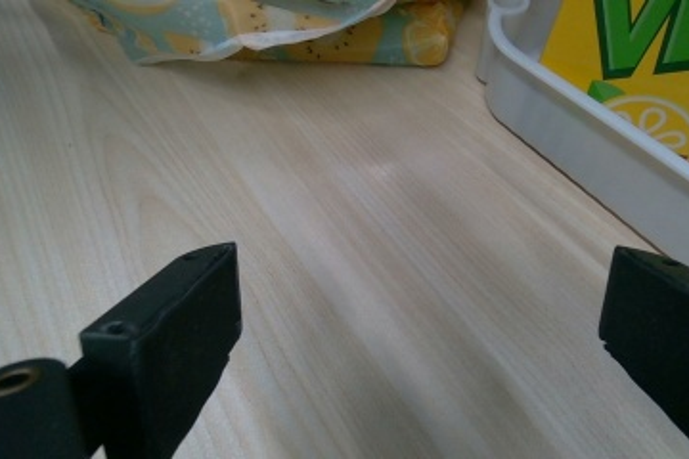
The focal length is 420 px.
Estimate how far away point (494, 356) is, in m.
0.134
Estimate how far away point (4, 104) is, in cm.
20.1
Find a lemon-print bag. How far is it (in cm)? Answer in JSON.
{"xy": [326, 31], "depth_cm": 15.5}
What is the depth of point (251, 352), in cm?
13.8
